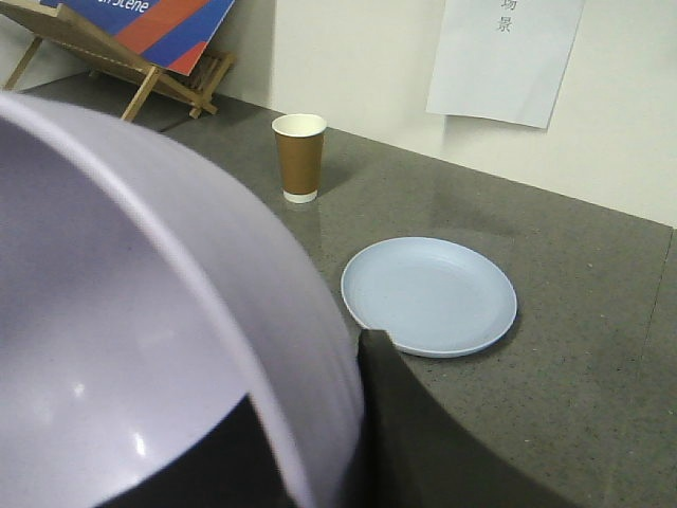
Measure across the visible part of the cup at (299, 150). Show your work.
Actual span ~ 14.7 cm
Endpoints: (299, 113), (299, 202)
Span in pixels = 202 - 113 = 89 px
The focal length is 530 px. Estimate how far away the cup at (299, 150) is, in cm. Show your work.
Depth = focal length * actual span / span in pixels = 530 * 14.7 / 89 = 87.5 cm
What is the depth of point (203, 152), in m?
1.031
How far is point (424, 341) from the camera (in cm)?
61.7
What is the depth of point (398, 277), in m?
0.712
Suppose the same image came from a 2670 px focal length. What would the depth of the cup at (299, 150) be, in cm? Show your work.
Depth = focal length * actual span / span in pixels = 2670 * 14.7 / 89 = 441.0 cm
